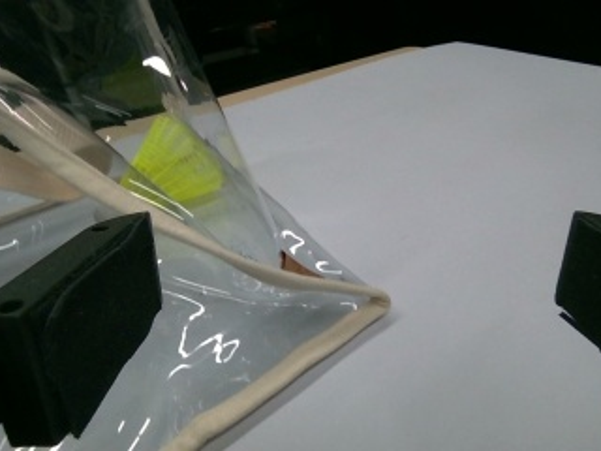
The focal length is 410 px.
(1) Which object lies further away from the lens, point (485, 254) or point (32, 134)?
Solution: Point (485, 254)
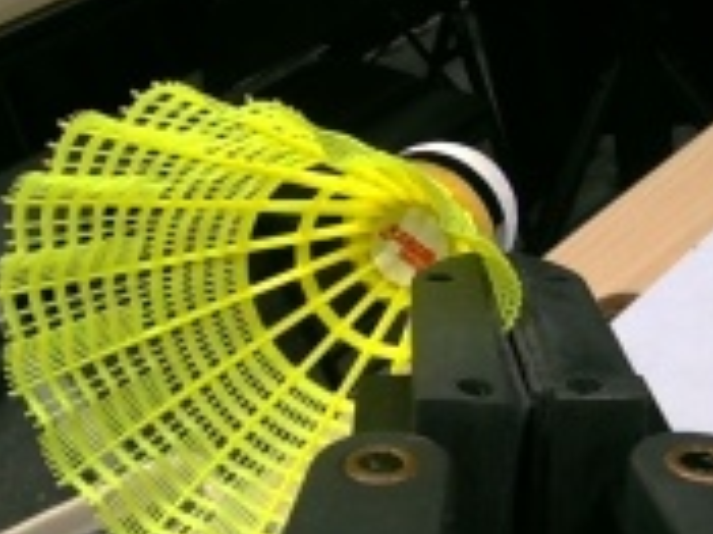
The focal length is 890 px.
(2) Which object lies further away from the lens, point (605, 177) or point (649, 30)?
Solution: Point (605, 177)
